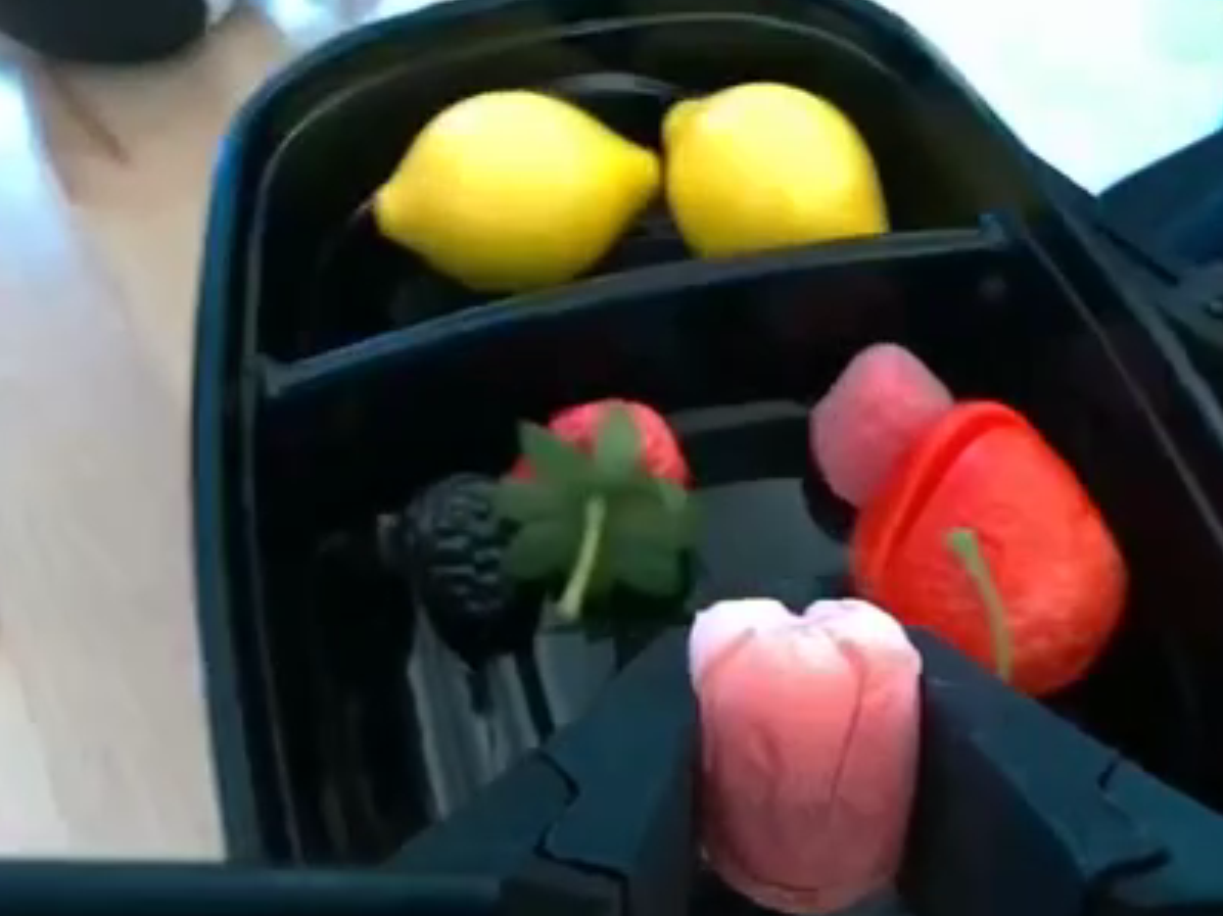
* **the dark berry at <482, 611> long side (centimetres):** 3
